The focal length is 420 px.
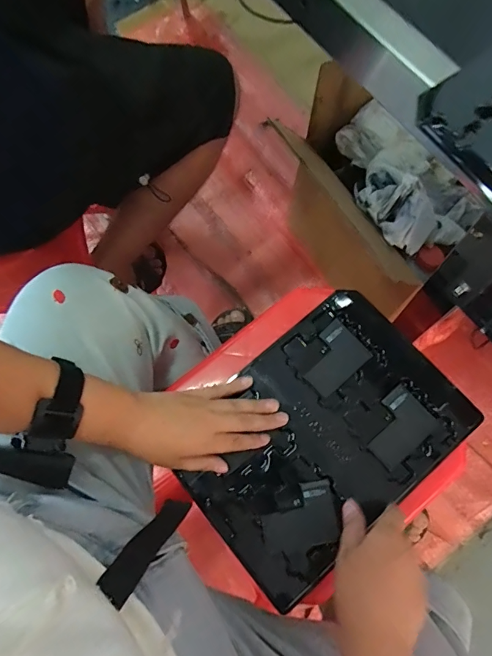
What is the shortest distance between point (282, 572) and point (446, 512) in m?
0.65

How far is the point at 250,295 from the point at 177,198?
1.192ft

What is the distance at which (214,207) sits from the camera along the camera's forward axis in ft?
3.95

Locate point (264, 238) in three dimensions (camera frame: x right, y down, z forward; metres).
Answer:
(0.050, -0.241, 1.134)

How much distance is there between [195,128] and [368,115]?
36.5 cm

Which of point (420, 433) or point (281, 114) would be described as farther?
point (281, 114)

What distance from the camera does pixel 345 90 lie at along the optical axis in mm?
816

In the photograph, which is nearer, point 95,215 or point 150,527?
point 150,527

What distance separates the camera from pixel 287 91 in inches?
51.32

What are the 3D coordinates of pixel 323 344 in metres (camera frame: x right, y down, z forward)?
(0.091, 0.020, 0.492)

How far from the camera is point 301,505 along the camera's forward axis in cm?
43.7

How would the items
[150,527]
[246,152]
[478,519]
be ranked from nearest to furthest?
1. [150,527]
2. [478,519]
3. [246,152]

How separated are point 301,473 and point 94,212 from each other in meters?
0.92

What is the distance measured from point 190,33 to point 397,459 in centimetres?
137.1

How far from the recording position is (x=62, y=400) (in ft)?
1.15

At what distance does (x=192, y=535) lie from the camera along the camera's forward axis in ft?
2.97

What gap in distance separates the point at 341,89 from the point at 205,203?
0.51 metres

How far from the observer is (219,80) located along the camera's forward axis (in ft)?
2.21

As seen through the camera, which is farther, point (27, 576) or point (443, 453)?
point (443, 453)

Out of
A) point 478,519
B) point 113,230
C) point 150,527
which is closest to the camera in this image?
point 150,527

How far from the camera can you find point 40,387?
341 mm

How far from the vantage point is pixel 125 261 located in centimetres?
82.0

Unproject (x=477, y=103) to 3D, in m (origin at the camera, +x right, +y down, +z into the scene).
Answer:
(0.151, -0.145, 0.270)
